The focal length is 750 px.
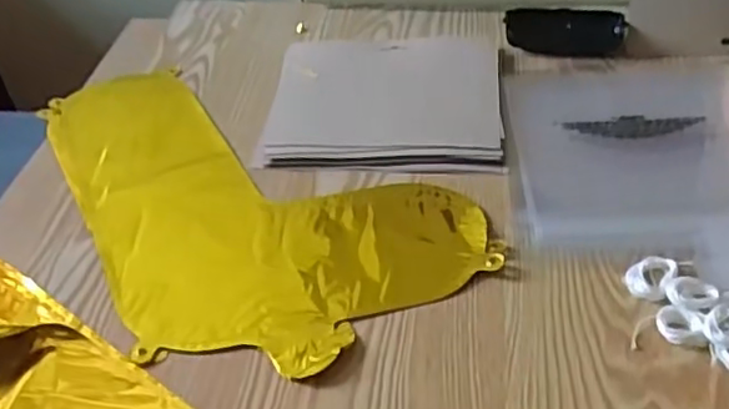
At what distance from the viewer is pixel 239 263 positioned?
1.748 feet

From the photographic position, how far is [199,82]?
2.425 ft

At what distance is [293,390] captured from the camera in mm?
448

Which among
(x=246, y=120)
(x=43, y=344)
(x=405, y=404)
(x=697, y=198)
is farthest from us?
(x=246, y=120)

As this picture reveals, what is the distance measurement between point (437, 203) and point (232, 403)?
0.213 m

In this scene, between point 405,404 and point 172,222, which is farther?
point 172,222

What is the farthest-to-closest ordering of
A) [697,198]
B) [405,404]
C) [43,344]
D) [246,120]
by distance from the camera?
[246,120] > [697,198] > [43,344] > [405,404]

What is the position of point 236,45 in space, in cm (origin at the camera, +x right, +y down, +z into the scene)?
(-13.5, -16.8, 79.1)

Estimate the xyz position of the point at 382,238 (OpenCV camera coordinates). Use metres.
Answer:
(0.013, 0.025, 0.542)

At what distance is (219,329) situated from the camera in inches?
19.21

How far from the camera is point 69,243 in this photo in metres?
0.569

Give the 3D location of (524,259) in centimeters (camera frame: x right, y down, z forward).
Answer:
(11.1, 3.8, 51.7)

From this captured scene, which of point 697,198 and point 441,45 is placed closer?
point 697,198

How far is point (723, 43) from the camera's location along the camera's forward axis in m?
0.701

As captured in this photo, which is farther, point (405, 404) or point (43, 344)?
point (43, 344)

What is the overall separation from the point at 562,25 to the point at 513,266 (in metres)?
0.342

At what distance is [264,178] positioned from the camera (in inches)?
24.05

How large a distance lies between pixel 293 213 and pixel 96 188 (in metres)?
0.175

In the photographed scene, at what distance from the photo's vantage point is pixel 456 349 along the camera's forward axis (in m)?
0.461

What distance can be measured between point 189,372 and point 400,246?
0.168m

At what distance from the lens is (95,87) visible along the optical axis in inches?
28.66

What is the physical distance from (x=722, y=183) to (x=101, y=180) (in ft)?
1.619

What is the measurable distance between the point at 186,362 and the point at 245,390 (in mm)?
48
